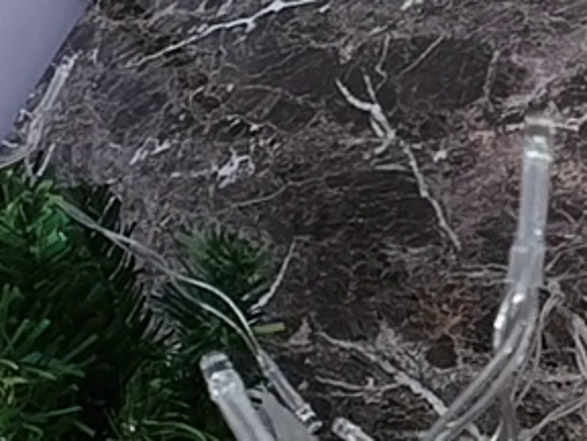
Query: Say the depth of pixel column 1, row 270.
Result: 6.9 inches
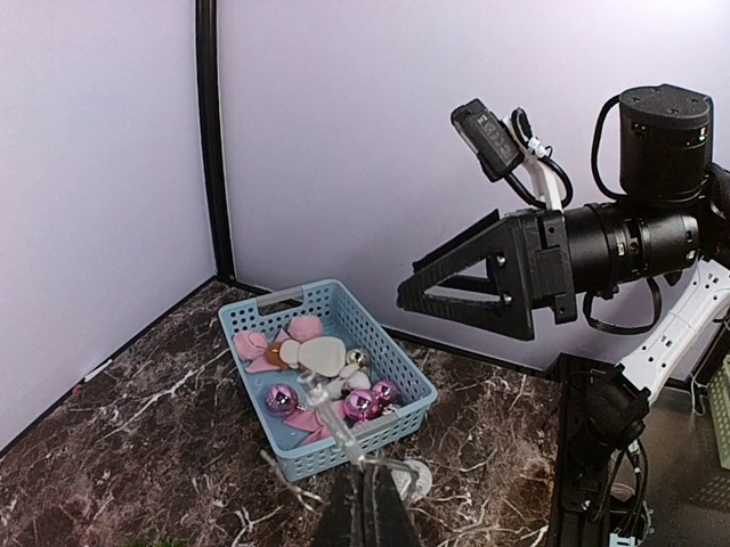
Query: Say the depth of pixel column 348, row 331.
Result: 25.8 inches
